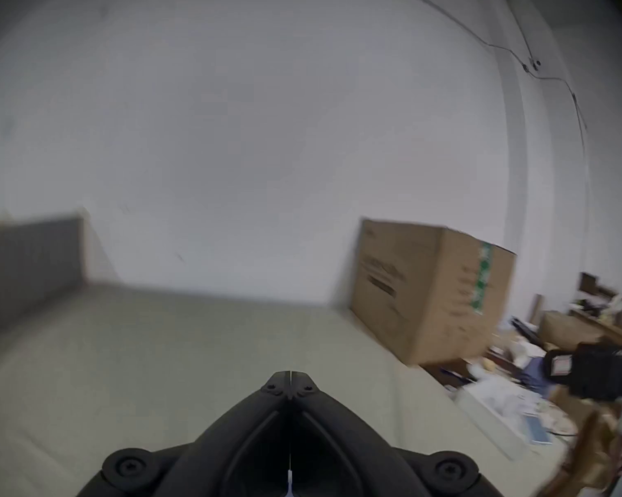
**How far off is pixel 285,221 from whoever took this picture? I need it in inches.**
46.0 in

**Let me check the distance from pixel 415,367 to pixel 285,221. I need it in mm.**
882 mm

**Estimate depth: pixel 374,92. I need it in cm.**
117.7 cm

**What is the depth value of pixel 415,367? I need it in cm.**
71.1 cm

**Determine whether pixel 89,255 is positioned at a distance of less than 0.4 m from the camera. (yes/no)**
no

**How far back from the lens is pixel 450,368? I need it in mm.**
709 mm

